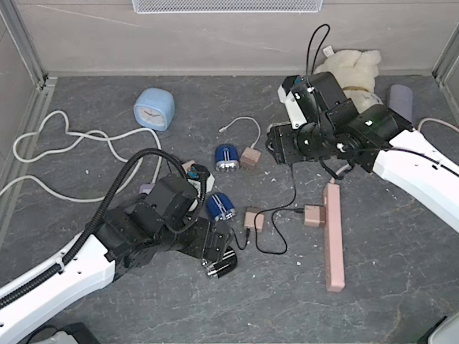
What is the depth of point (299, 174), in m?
1.020
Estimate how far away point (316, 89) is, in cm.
60.0
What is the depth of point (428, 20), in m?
1.128
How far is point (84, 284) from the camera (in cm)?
50.0
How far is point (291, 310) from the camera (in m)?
0.825
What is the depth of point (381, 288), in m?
0.851
